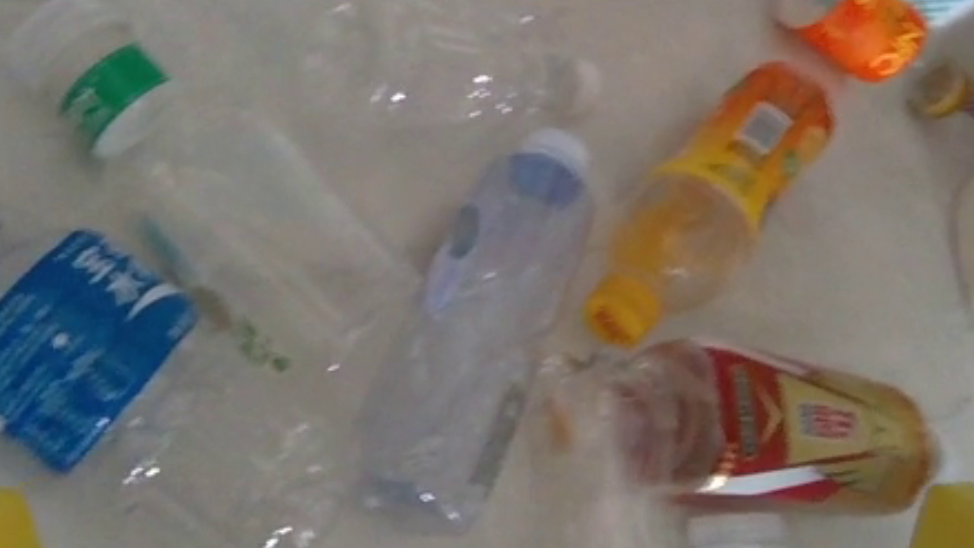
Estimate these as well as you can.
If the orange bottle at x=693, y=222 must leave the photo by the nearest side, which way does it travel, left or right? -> right
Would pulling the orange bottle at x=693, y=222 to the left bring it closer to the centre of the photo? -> yes
